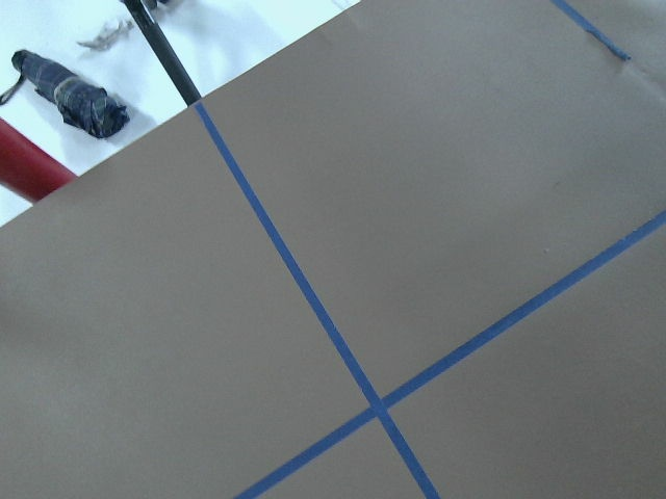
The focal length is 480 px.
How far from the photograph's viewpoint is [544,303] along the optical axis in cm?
43.0

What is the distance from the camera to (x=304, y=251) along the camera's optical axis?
485 millimetres

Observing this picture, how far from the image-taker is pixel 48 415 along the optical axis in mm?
472

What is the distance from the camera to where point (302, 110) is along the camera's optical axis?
0.543 metres

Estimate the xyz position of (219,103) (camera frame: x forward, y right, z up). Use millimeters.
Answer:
(565, -134, 174)

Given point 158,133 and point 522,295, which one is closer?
point 522,295

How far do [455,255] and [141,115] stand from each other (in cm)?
51.2

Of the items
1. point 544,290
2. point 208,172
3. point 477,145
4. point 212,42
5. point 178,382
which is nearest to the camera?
point 544,290

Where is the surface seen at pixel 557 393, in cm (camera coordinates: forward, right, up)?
(40.3, 18.7, -11.8)

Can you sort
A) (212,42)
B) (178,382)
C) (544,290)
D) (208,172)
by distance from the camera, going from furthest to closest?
(212,42) → (208,172) → (178,382) → (544,290)

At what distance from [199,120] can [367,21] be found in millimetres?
229

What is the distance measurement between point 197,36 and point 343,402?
604mm

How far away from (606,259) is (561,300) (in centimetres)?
5.7

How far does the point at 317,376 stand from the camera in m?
0.441

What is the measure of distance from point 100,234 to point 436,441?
40.7 cm

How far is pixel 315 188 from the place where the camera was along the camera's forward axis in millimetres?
507

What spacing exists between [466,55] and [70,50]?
2.076ft

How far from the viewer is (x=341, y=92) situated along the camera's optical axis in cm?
54.3

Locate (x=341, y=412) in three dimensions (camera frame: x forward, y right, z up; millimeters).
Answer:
(427, 7, -141)

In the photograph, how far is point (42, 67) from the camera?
743mm

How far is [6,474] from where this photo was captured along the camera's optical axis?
1.503 ft

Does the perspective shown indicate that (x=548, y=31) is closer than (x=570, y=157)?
No

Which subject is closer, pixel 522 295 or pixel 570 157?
pixel 522 295
